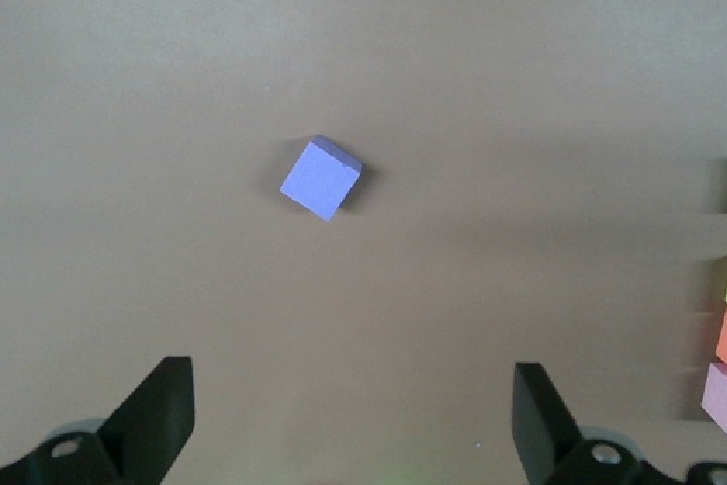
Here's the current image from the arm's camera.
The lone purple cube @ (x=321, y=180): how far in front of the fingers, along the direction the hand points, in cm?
38.1 centimeters
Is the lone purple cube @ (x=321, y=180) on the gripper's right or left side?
Left
